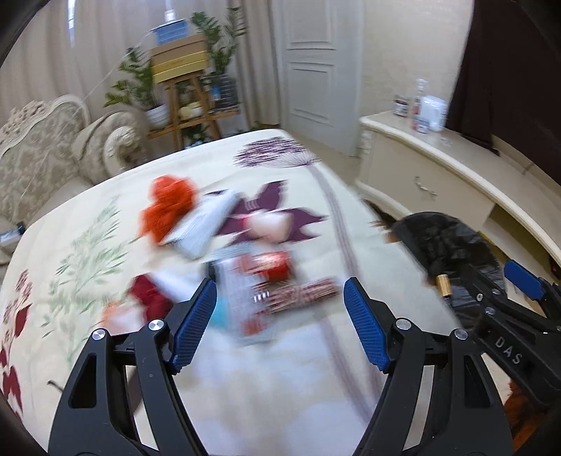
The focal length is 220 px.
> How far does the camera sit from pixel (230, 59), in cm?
91.8 cm from the camera.
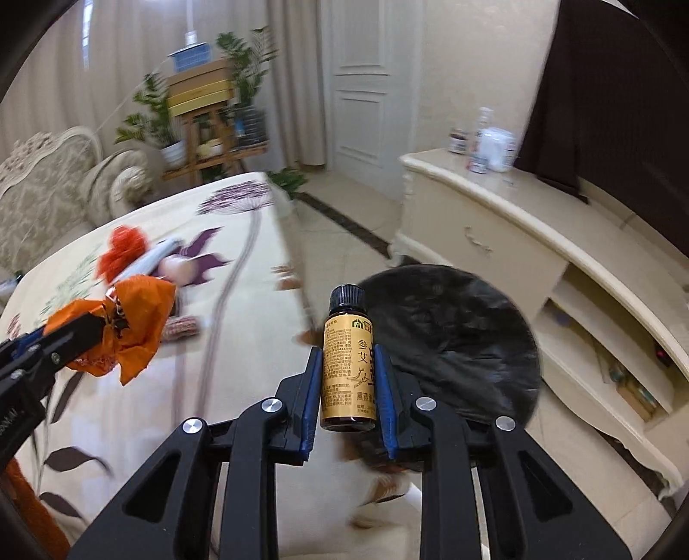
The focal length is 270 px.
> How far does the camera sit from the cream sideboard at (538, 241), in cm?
56.8 cm from the camera.
